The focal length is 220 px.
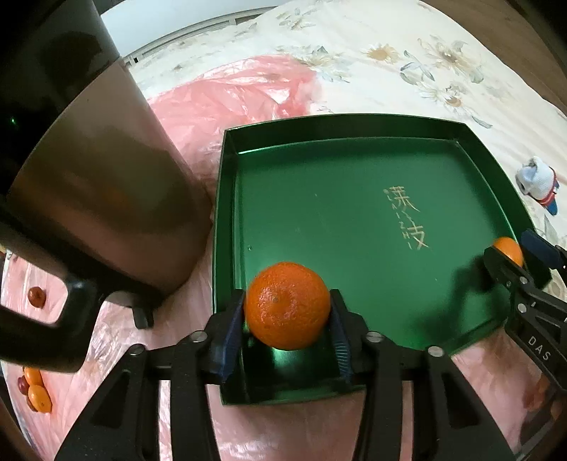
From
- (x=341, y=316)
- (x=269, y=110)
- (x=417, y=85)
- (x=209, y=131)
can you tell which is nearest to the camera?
(x=341, y=316)

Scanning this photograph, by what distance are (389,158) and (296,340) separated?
190 mm

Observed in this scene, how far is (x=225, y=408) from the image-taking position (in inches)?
4.07

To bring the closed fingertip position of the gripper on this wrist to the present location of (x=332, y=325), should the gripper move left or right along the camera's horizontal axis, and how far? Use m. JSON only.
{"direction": "right", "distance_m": 0.023}

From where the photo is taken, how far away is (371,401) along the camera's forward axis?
0.151ft

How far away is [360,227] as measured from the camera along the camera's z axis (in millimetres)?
159

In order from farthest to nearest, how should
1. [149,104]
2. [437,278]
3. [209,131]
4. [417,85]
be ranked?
[149,104] → [417,85] → [209,131] → [437,278]

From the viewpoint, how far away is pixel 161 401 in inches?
4.14

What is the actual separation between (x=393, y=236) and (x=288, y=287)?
0.339 ft

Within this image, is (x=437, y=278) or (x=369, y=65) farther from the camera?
(x=369, y=65)

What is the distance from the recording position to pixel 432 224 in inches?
6.07

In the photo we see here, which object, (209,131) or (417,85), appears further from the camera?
(417,85)

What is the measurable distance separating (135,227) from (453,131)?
0.34 metres

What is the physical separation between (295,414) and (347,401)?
0.03 m

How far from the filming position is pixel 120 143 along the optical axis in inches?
3.06

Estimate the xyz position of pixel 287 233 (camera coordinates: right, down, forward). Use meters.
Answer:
(0.002, -0.004, 0.163)

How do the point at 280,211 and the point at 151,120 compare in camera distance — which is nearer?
the point at 151,120

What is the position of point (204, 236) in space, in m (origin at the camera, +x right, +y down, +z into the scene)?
(-0.067, -0.002, 0.173)

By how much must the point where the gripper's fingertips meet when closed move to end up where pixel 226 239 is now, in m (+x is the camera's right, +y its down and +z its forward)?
(-0.040, -0.034, 0.016)

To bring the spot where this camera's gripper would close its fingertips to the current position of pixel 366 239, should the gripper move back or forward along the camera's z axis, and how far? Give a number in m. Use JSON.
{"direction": "forward", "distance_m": 0.023}

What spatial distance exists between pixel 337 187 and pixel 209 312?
0.14 metres

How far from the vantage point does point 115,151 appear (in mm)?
76

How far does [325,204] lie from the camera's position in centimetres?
17.1

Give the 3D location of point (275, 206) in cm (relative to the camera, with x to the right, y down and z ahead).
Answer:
(-0.7, -2.6, 17.5)

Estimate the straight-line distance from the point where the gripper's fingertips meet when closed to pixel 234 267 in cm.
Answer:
4.3

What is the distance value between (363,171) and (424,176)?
67mm

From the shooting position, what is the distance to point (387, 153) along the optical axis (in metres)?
0.20
